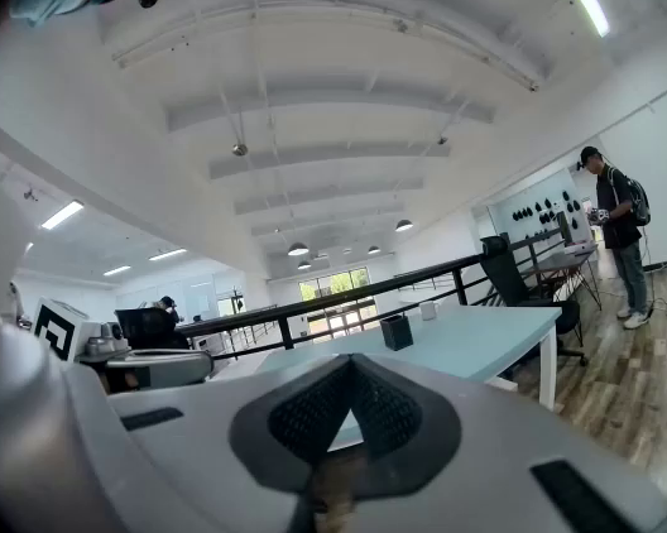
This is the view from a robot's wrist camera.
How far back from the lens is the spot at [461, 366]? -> roughly 43.5 cm
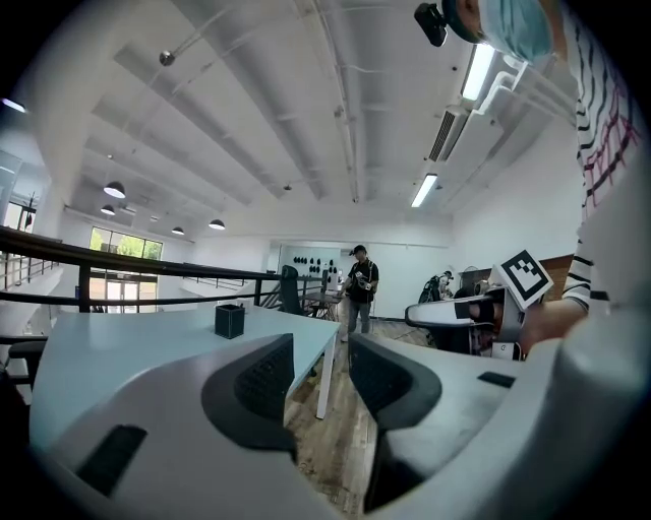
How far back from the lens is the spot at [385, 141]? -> roughly 238.5 cm
